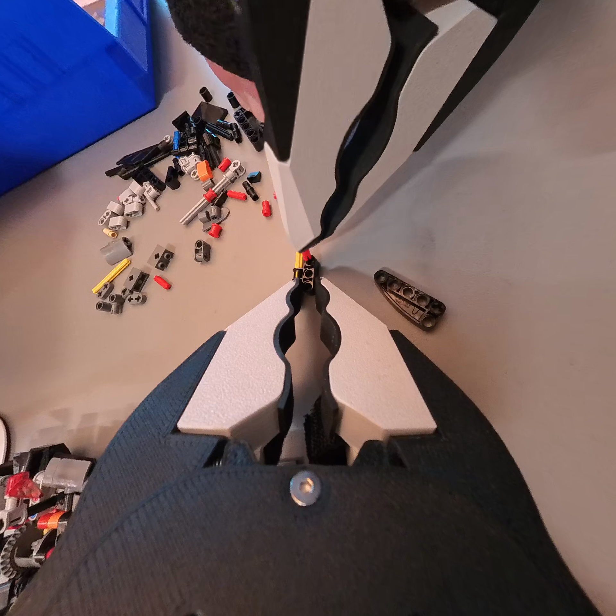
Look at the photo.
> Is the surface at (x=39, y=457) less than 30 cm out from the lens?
yep
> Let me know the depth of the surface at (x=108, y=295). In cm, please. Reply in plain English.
The scene depth at the surface at (x=108, y=295) is 19.7 cm.
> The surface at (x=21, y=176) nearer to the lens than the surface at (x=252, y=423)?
nope
